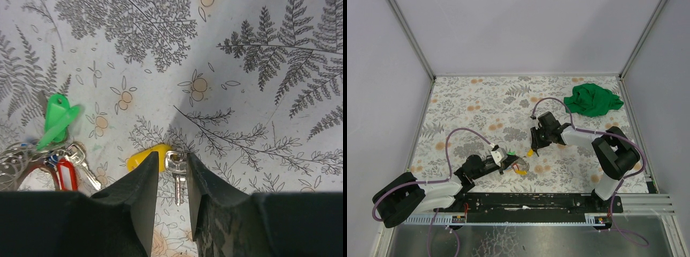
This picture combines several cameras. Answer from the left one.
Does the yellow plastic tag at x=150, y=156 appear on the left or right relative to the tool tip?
Hmm, left.
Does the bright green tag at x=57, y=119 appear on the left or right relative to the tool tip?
Hmm, left.
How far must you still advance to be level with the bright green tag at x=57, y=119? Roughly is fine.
2 inches from the fingertips.
